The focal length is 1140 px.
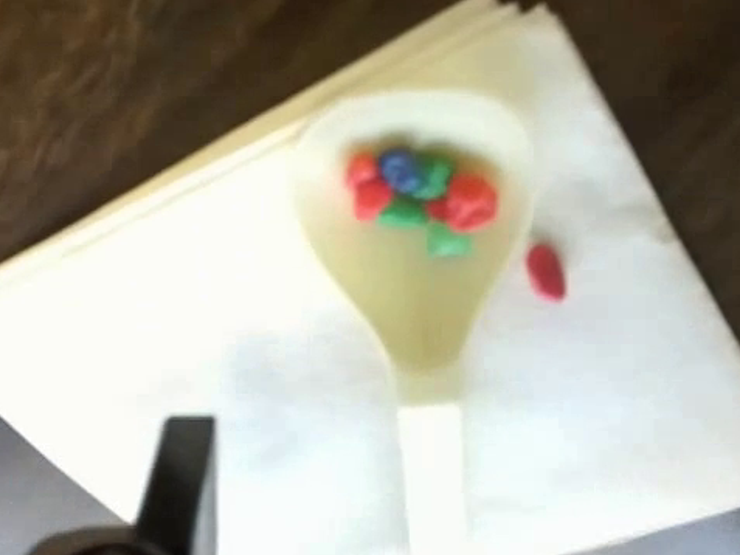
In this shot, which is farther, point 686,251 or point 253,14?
point 686,251

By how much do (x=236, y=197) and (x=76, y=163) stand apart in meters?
0.03

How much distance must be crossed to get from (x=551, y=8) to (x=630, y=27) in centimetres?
1.2

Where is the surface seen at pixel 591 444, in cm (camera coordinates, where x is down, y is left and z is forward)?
(3.2, -4.2, 22.1)

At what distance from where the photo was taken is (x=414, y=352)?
18.9cm

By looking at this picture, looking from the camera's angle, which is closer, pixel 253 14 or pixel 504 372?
pixel 253 14

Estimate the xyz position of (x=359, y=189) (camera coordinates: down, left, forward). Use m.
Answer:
(-0.013, 0.002, 0.173)

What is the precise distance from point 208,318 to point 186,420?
0.05 metres

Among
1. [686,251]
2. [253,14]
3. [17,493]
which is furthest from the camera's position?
[17,493]

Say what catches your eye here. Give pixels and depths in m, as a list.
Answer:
- white paper towel (579,392): 0.212 m
- pale spoon (421,317): 0.186 m

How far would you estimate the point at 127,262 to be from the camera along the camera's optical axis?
18.9 cm

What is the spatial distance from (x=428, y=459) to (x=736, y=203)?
0.236ft

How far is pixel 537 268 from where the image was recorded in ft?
0.62

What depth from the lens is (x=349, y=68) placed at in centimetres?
16.7

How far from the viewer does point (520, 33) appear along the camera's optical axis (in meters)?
0.16

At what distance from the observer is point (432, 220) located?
0.18m

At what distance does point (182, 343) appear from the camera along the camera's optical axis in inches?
7.96

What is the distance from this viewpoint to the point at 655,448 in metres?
0.22
